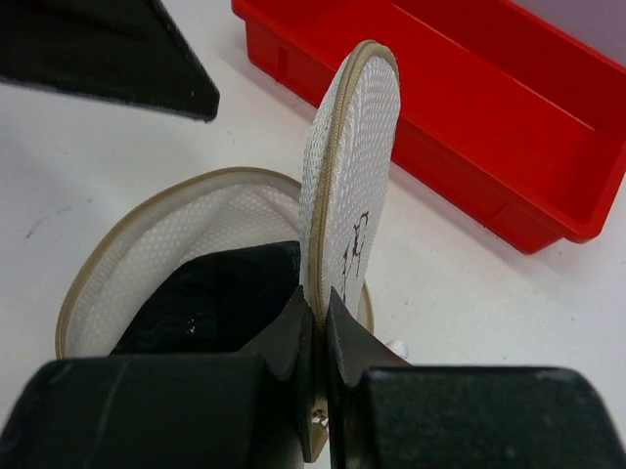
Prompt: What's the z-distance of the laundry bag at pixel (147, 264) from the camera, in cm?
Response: 20.9cm

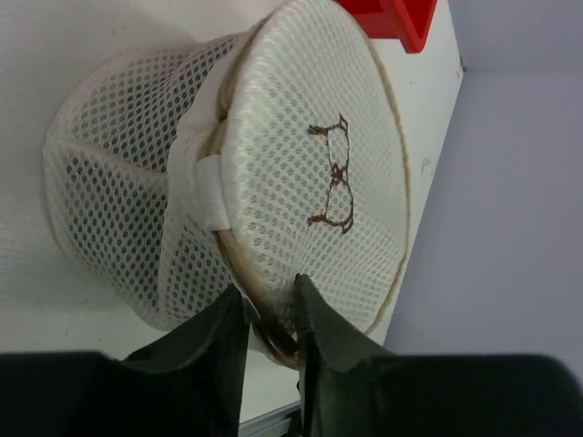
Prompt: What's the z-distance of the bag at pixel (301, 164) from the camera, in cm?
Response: 14.9cm

